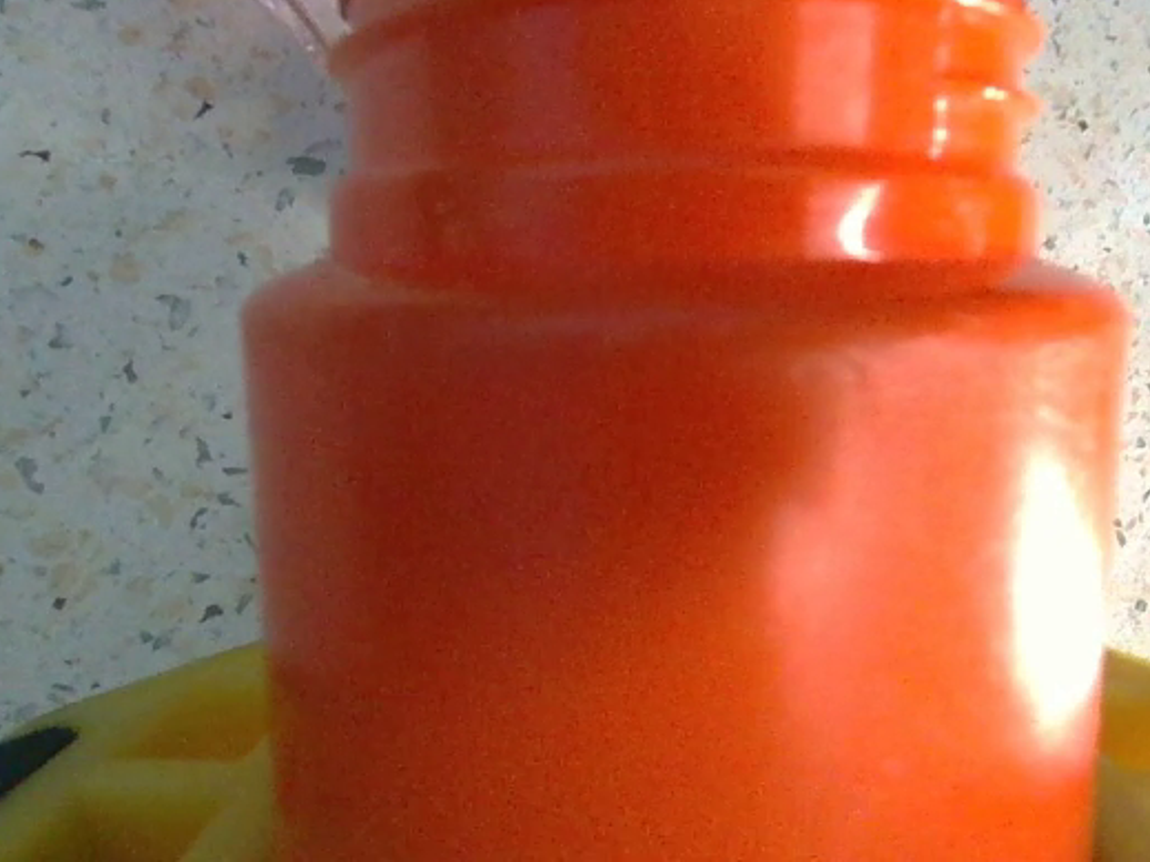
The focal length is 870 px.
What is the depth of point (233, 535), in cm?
11.7
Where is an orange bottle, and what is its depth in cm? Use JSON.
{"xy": [683, 397], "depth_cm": 4.2}
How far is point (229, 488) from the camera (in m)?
0.118
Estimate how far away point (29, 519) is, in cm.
11.1
